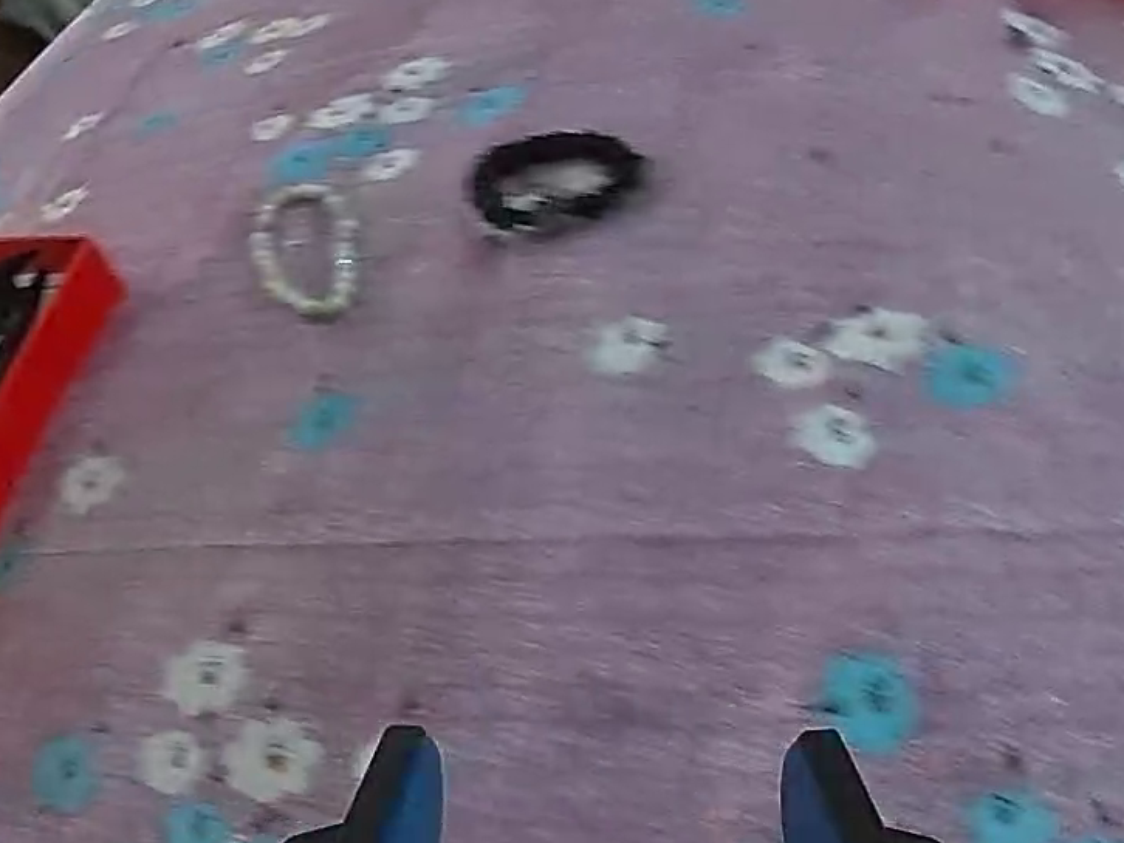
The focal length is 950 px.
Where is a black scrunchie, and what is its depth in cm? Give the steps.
Location: (499, 187)
Edges: (472, 200), (643, 159)
Apparent size = √((643 − 472)² + (200 − 159)²) = 176 px
Physical size ≈ 6.0 cm
Distance from the camera = focal length × physical size / apparent size = 950 × 6.0 / 176 = 32.4 cm
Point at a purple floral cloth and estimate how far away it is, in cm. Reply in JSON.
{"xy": [1024, 418], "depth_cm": 23.5}
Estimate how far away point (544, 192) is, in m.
0.317
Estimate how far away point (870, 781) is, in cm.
19.7
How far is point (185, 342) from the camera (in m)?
0.314
